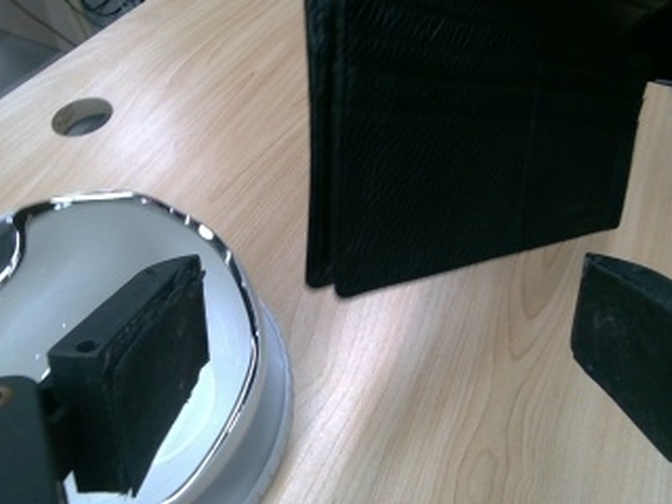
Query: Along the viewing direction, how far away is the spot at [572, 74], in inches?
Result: 6.3 in
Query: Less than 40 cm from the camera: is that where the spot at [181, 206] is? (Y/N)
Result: Y
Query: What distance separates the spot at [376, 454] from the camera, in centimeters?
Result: 22.4 cm
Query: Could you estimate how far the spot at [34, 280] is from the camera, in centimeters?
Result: 16.9 cm
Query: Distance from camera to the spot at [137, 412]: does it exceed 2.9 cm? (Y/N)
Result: Y
